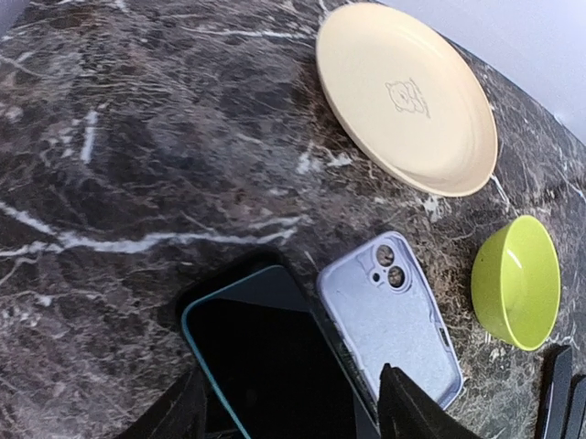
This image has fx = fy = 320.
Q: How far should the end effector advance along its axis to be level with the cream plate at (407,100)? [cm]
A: 21.6 centimeters
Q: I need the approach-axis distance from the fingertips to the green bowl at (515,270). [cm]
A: 14.4 centimeters
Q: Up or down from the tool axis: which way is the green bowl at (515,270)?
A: down
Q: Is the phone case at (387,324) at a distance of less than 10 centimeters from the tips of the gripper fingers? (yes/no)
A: no
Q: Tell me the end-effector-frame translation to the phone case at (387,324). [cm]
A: 6.8 centimeters to the right, 6.1 centimeters down, 9.4 centimeters forward
